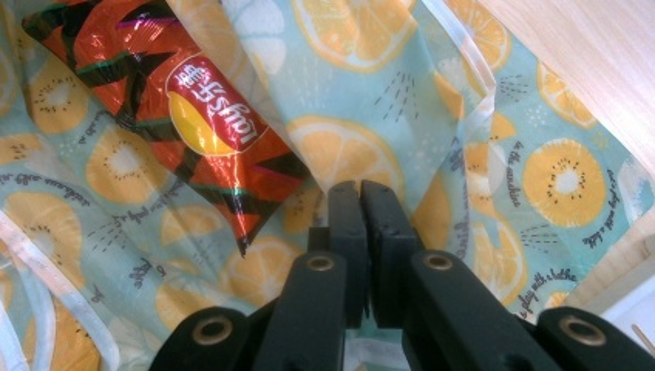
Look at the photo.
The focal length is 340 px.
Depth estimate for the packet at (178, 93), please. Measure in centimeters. 13.7
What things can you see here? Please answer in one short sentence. I can see a shiny red Lay's packet, a light blue cloth printed with fruit slices, a pale wooden surface and a black gripper.
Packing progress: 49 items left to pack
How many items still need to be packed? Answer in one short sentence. There are 49 items left to pack.
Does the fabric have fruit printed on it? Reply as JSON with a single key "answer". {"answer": "yes"}
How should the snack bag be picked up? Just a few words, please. Gently, by its edge, without crushing it.
